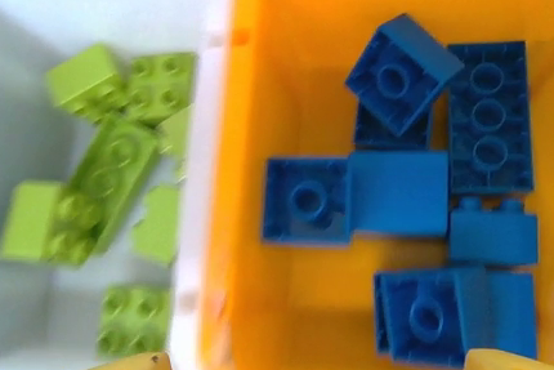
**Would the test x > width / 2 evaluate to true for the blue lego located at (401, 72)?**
Yes

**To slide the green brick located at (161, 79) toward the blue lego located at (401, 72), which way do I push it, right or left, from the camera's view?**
Right

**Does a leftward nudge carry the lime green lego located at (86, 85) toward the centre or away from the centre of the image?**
Away from the centre

